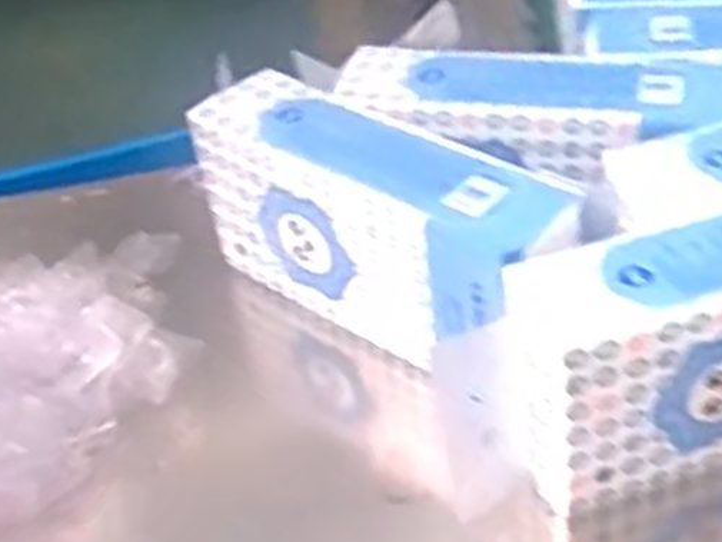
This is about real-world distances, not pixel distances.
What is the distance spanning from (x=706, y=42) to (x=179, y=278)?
1.653 ft

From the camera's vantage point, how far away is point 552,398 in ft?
2.25

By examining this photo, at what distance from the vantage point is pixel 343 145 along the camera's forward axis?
34.11 inches

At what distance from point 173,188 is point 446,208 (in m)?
0.42

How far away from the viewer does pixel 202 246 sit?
1053mm

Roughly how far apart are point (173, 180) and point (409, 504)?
1.561 ft

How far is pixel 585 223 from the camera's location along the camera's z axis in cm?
76.2

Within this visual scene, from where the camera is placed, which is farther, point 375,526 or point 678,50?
point 678,50

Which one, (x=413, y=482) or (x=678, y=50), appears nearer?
(x=413, y=482)

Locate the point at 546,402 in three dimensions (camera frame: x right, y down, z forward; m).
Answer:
(0.118, 0.083, 0.694)

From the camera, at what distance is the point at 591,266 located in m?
0.70

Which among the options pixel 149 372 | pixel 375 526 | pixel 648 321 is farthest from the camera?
pixel 149 372

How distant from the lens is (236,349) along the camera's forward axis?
1.00 m

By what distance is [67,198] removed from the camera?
3.623 feet

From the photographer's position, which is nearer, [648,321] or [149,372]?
[648,321]

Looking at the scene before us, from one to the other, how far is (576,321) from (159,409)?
0.35 m

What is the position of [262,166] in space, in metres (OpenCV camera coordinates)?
(-0.072, -0.078, 0.846)

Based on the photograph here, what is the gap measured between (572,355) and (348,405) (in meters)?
0.33

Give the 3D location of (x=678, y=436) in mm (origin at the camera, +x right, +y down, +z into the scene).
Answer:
(212, 110, 722)

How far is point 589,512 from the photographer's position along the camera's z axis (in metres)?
0.74

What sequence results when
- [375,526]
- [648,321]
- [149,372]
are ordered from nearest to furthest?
[648,321] → [375,526] → [149,372]

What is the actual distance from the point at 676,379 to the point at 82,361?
1.468 feet

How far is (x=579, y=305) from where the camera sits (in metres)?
0.69
